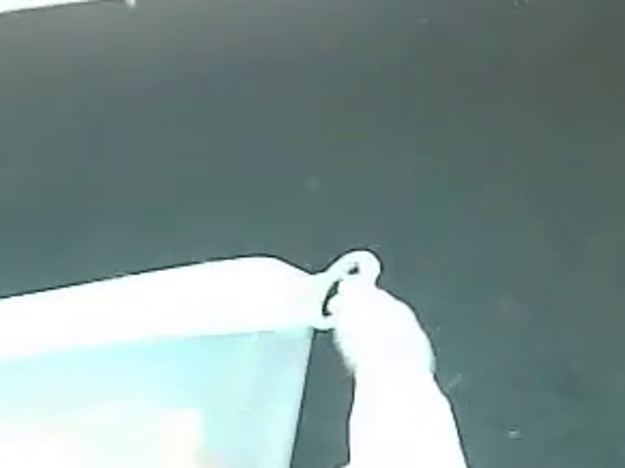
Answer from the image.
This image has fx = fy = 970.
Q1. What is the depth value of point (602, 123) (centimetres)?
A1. 46.4

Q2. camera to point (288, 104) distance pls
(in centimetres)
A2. 55.1

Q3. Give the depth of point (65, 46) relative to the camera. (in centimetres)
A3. 64.7

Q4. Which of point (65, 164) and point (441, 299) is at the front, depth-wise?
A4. point (441, 299)

